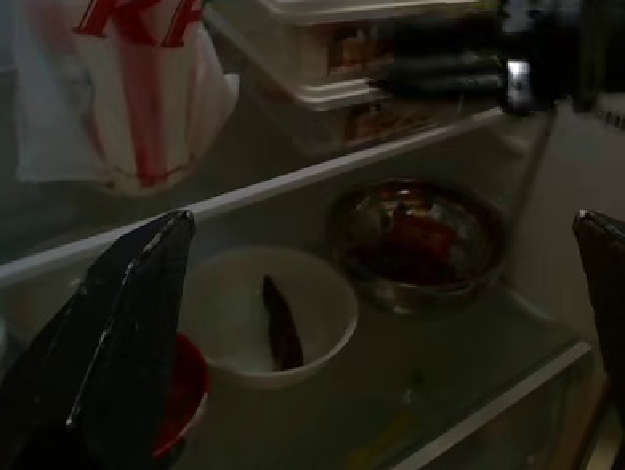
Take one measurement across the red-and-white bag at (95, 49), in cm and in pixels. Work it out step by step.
Actual size ≈ 10.7 cm
Endpoints: (14, 52), (212, 46)
Apparent size = √((212 − 14)² + (52 − 46)²) = 198 px
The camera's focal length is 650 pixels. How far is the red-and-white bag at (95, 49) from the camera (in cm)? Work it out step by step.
Distance from the camera = focal length × actual size / apparent size = 650 × 10.7 / 198 = 35.1 cm
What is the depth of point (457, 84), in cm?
32.2
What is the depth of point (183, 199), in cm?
41.3
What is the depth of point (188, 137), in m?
0.397
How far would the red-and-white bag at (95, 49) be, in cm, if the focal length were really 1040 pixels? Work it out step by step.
Distance from the camera = focal length × actual size / apparent size = 1040 × 10.7 / 198 = 56.2 cm
